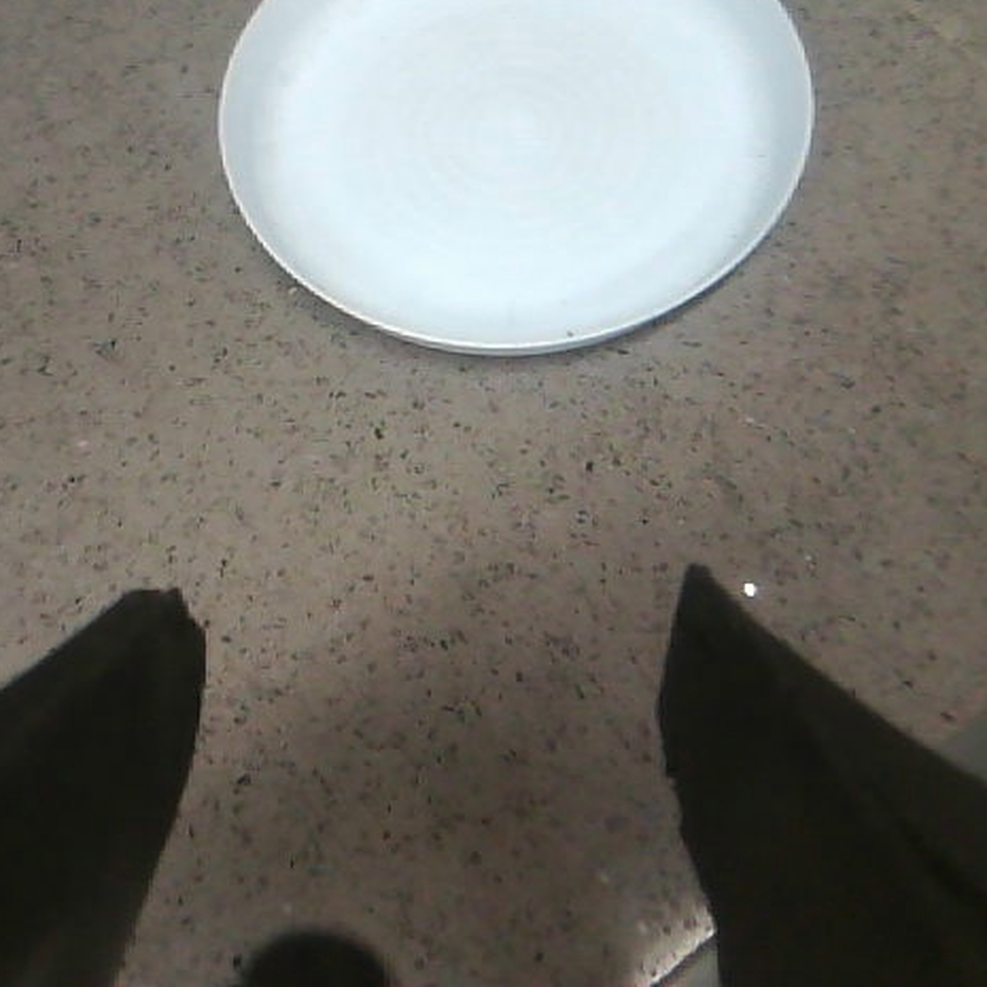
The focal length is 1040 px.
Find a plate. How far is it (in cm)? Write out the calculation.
Pixel: (499, 160)
Endpoints: (223, 161), (805, 161)
Apparent size = 805 - 223 = 582 px
True size ≈ 17.7 cm
Depth = focal length * true size / apparent size = 1040 * 17.7 / 582 = 31.6 cm
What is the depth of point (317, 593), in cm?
28.5
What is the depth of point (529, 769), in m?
0.261
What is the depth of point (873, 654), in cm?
26.8
